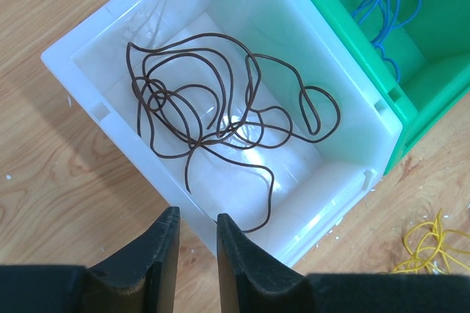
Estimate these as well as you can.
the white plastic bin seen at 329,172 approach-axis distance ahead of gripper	0.069 meters.
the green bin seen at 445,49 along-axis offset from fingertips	0.149 meters.
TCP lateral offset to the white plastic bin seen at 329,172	Right by 0.092 meters.
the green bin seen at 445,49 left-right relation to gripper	Right.
